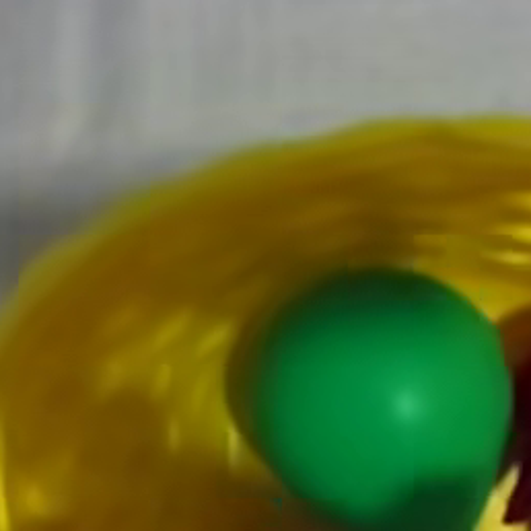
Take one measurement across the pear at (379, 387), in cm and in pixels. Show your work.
True size ≈ 6.7 cm
Opposite edges: (346, 528), (407, 272)
Apparent size = √((407 - 346)² + (528 - 272)²) = 263 px
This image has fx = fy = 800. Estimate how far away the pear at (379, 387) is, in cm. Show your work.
Depth = focal length · true size / apparent size = 800 · 6.7 / 263 = 20.4 cm
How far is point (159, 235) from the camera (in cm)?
16.1
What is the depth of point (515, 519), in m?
0.233
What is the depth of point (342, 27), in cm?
24.9
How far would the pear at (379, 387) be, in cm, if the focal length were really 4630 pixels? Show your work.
Depth = focal length · true size / apparent size = 4630 · 6.7 / 263 = 118.0 cm
